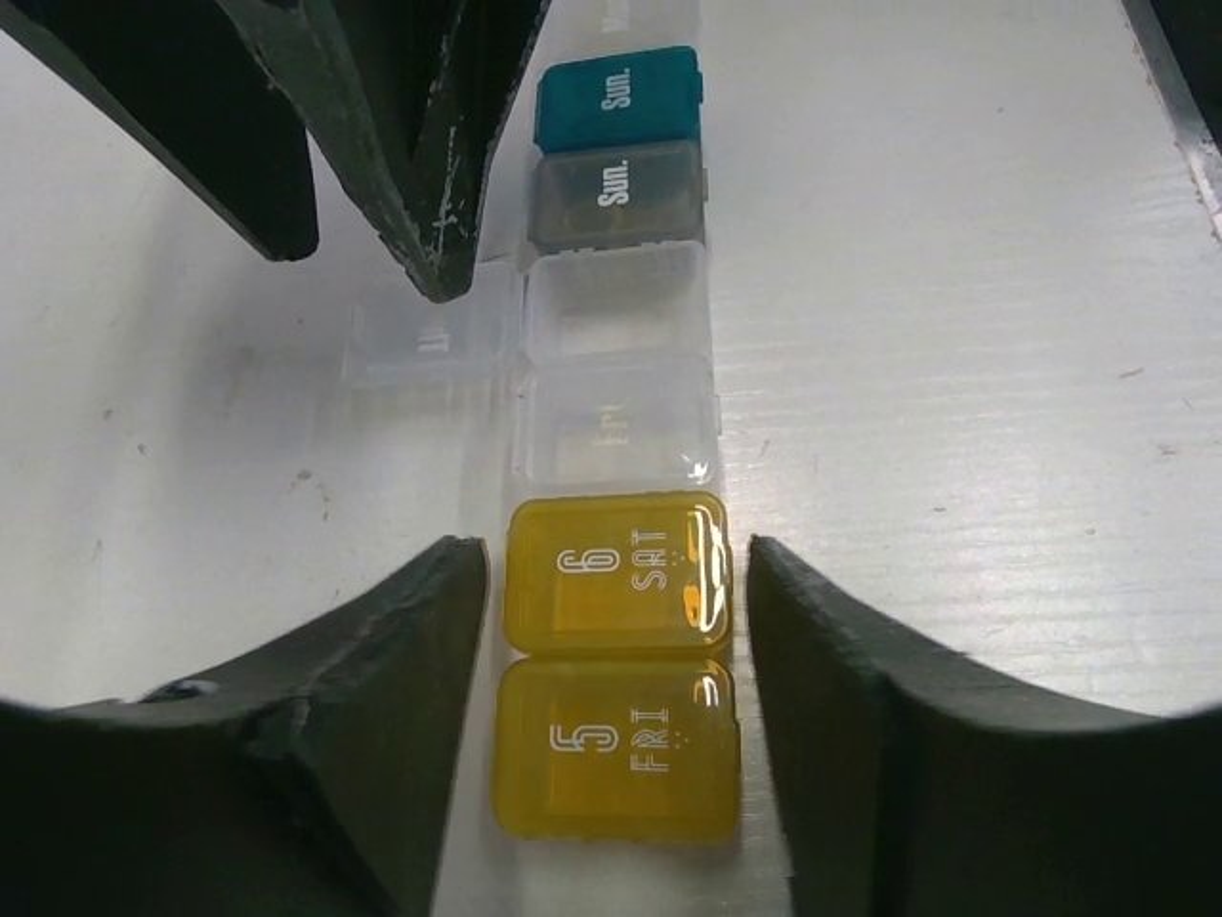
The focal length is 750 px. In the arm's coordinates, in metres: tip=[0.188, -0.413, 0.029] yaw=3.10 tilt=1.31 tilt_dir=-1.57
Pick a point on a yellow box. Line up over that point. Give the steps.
Yellow box: at (617, 749)
Going straight down, the gripper lands at: (612, 556)
Offset right in the picture ≈ 0.004 m
Offset up in the picture ≈ -0.037 m
Picture right, in the arm's axes = (cos(yaw), sin(yaw)) = (cos(3.10), sin(3.10)) = (-0.999, 0.042)
Picture up, in the arm's axes = (-sin(yaw), cos(yaw)) = (-0.042, -0.999)
Move = offset right × picture right + offset up × picture up = 0.004 × (-0.999, 0.042) + (-0.037) × (-0.042, -0.999) = (-0.002, 0.037) m
Goal = tip + move = (0.188, -0.413) + (-0.002, 0.037) = (0.186, -0.376) m
Length of the move = √((-0.002)² + 0.037²) = 0.037 m
Lined up already (within 0.02 m)? 0.037 ≥ 0.02, so no
